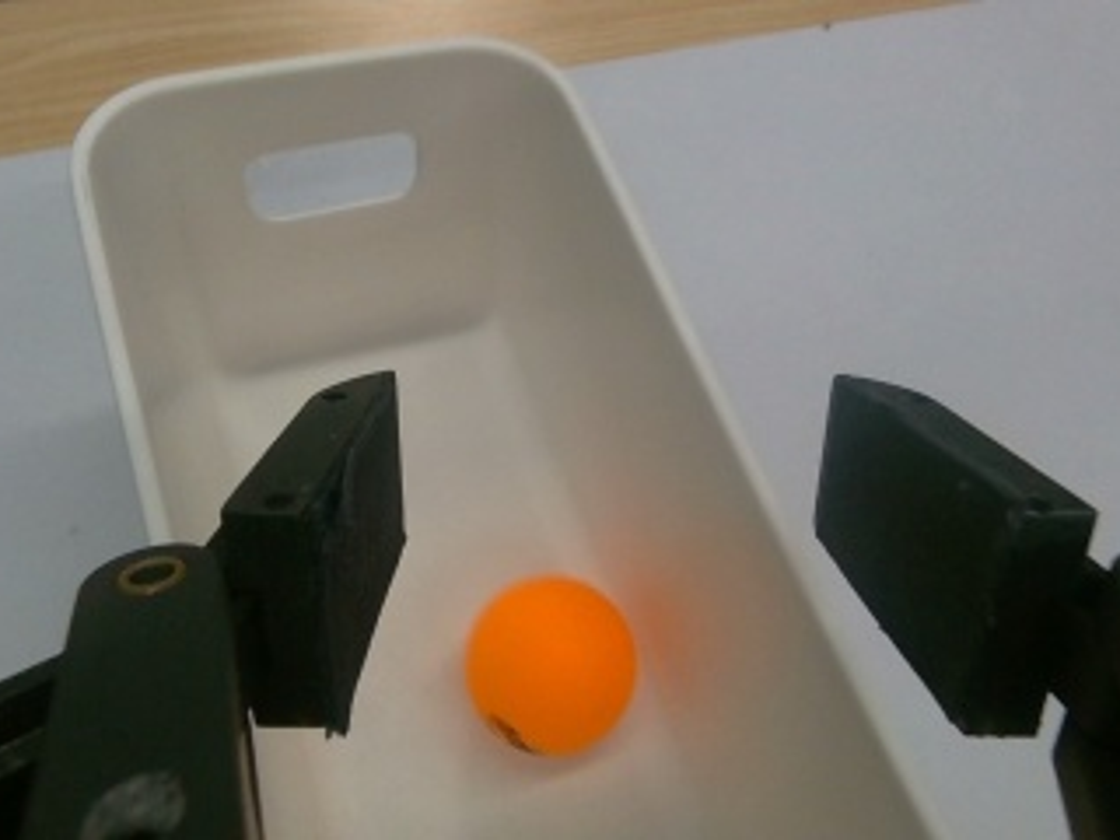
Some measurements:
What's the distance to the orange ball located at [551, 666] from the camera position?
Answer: I'd say 18.7 centimeters.
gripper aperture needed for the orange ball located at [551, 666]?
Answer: Looks like 4.5 centimeters.
